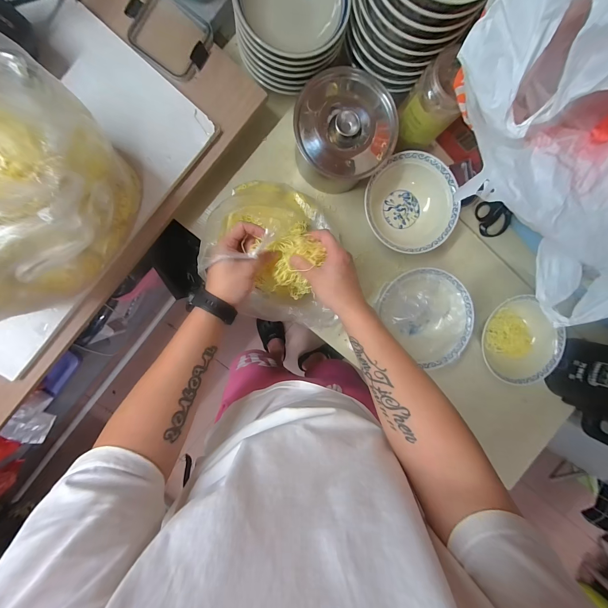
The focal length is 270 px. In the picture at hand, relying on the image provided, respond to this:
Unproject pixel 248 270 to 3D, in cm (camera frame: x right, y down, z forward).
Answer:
(-7.8, -4.7, 37.8)

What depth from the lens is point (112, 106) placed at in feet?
1.445

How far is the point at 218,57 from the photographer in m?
0.469

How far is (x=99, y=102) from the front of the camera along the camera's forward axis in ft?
1.431

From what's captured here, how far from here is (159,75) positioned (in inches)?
17.62

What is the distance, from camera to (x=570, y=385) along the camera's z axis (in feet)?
1.959

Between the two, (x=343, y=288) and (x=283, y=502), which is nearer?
(x=283, y=502)

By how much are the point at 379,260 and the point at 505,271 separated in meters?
0.305

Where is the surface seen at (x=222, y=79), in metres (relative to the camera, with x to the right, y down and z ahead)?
(-0.142, -0.390, 0.474)

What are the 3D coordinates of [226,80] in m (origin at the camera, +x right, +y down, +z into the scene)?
(-0.135, -0.389, 0.475)

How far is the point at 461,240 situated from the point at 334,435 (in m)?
0.503

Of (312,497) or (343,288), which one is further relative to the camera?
(343,288)

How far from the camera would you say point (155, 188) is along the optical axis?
457mm

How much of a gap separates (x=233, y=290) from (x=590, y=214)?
1.717 ft

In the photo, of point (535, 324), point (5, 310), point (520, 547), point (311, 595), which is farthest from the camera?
point (535, 324)

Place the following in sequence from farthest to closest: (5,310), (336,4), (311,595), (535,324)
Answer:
(535,324) > (336,4) > (5,310) > (311,595)

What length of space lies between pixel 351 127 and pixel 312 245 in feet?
0.744

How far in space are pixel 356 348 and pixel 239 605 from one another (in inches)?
10.58

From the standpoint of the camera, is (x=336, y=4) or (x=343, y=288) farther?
(x=336, y=4)

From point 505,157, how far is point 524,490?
77.33 inches

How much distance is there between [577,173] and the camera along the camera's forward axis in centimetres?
38.8

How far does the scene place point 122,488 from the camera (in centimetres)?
26.1

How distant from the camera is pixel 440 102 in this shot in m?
0.448
